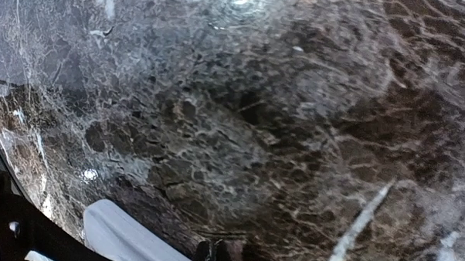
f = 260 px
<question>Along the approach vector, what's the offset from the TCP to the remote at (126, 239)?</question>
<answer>11 millimetres</answer>
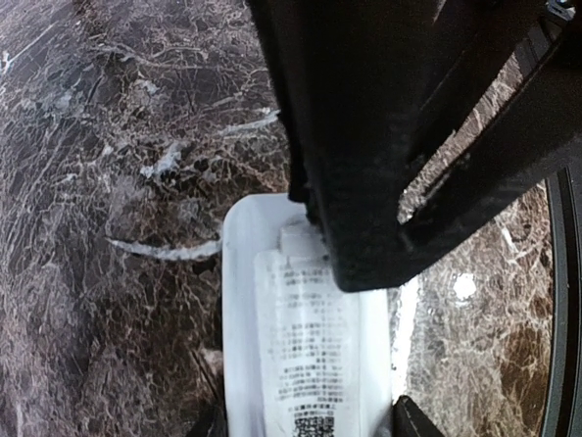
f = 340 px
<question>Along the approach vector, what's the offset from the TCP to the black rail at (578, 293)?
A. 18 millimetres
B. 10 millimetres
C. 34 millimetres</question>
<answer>C</answer>
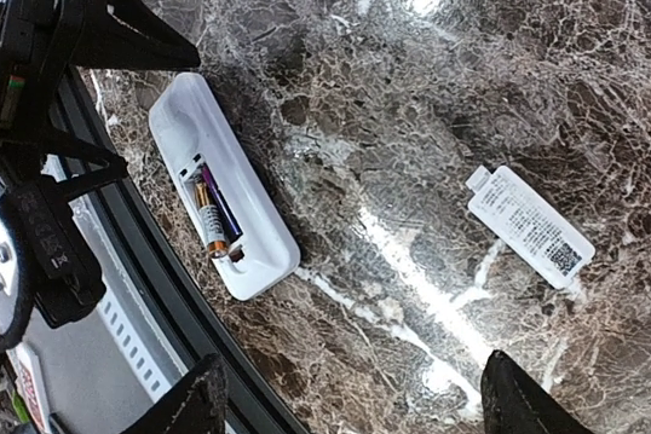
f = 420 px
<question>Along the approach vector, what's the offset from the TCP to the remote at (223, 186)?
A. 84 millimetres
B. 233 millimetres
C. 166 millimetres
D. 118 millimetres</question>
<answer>D</answer>
